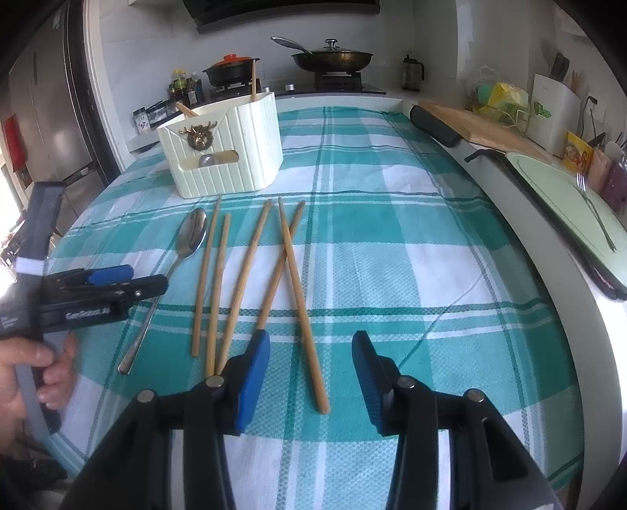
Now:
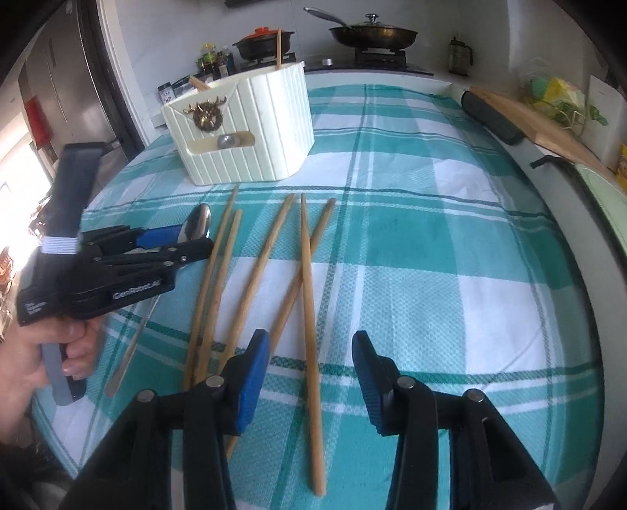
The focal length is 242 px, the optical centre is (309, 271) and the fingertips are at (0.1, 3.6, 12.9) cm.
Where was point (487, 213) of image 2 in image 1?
[428, 201]
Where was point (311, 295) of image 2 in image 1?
[294, 265]
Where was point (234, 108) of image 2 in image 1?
[223, 131]
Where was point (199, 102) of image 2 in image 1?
[193, 126]
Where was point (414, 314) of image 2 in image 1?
[374, 270]
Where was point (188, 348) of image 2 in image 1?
[195, 317]
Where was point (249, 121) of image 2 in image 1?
[234, 141]
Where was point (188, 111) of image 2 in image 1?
[184, 132]
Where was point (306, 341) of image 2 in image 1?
[295, 297]
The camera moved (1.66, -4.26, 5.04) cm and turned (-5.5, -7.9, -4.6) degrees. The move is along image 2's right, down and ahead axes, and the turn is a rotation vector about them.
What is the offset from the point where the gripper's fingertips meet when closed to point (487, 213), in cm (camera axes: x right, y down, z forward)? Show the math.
Same point in image 1: (428, 201)
Lens distortion: too large to triangulate
Depth by eye ≈ 18.9 cm
Right of the camera ≈ 17.9 cm
Down from the camera ≈ -5.8 cm
From the fingertips = (right, down, depth) - fingertips = (17.9, -5.8, 18.9) - (0.1, 3.6, 12.9) = (17.8, -9.4, 6.0) cm
Would the fingertips close on that exact spot? no
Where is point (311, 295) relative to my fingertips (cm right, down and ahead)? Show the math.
Same point in image 1: (294, 265)
Lens distortion: small
Without the rotation = (294, 265) rotated by (5.5, 7.9, 4.6) degrees = (329, 242)
Shift in y = 242 - 295 = -53 px
Pixels from centre = 242 - 271 = -29 px
Depth = (focal length · move down - pixels from centre · move ahead) / shift = (242 · (-4.26) - (-29) · 5.04) / (-53) = (-1030.92 - (-146.16)) / (-53) = -884.76 / (-53) = 16.7 cm
Right of the camera = (x - centre x) · depth / focal length = (311 - 309) · 16.7 / 242 = 0.1 cm
Down from the camera = (y - centre y) · depth / focal length = (295 - 271) · 16.7 / 242 = 1.7 cm
From the fingertips = (right, down, depth) - fingertips = (0.1, 1.7, 16.7) - (0.1, 3.6, 12.9) = (0.0, -1.9, 3.8) cm
Would the fingertips close on that exact spot? no
